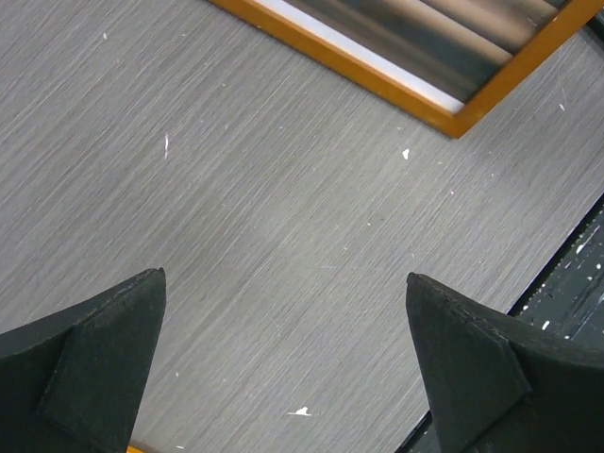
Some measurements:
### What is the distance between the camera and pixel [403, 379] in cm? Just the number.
41.4

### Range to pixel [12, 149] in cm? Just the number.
37.5

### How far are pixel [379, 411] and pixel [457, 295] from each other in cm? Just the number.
34.1

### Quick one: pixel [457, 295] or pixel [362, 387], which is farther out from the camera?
pixel [362, 387]

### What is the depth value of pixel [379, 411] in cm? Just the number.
41.0

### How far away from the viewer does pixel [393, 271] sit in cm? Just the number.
41.6

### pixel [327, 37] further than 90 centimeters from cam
no

